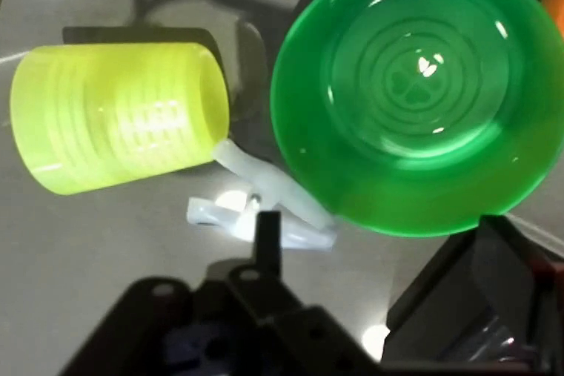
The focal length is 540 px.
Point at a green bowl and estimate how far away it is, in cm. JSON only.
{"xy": [417, 115], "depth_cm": 27.0}
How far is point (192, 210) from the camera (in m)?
0.341
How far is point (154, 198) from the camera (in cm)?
35.1
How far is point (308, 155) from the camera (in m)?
0.265
